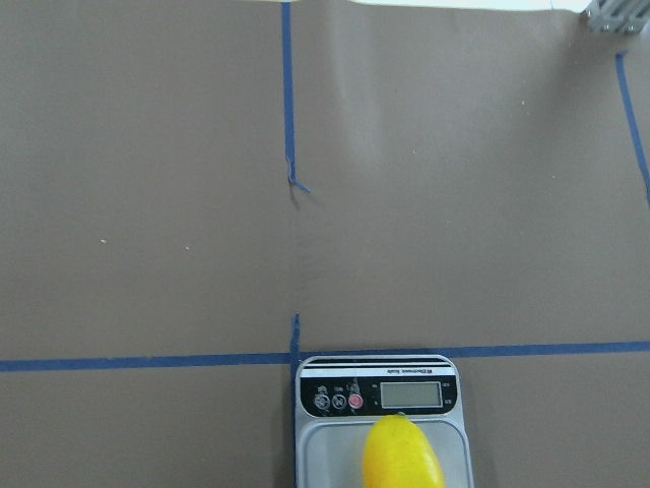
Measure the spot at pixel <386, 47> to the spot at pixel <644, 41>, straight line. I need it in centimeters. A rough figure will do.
32 cm
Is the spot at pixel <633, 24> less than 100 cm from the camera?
yep
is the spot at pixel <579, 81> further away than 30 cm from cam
yep
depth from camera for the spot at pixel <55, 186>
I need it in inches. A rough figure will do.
18 in
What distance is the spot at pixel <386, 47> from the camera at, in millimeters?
536 mm
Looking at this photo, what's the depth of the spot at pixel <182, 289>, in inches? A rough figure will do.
17 in
